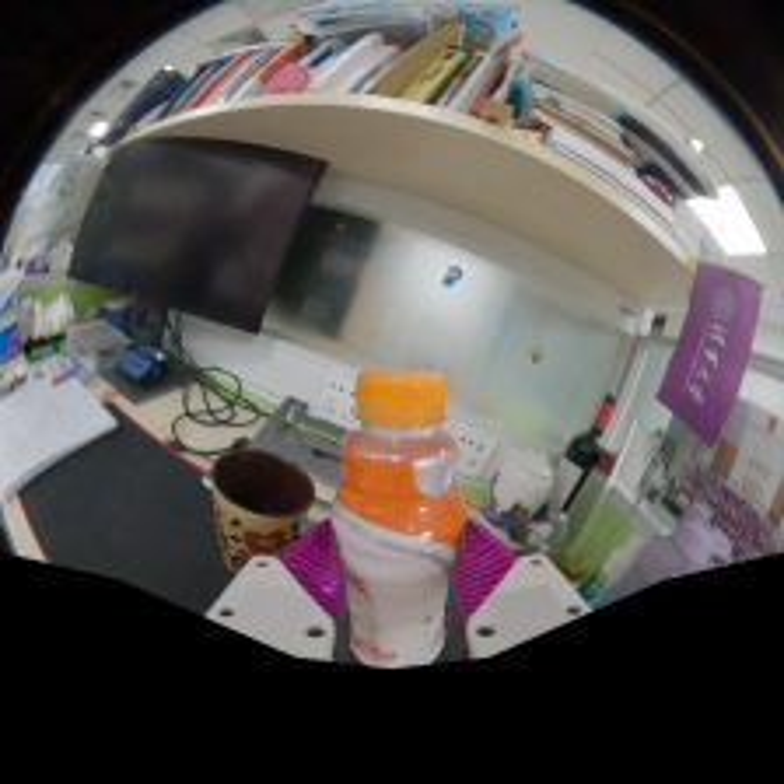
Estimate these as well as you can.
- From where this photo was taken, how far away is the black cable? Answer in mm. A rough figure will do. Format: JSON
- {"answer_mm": 455}
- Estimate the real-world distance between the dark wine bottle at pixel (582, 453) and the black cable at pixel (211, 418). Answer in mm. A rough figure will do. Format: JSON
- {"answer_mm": 637}
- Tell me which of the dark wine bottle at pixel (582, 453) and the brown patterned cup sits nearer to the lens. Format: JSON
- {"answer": "brown patterned cup"}
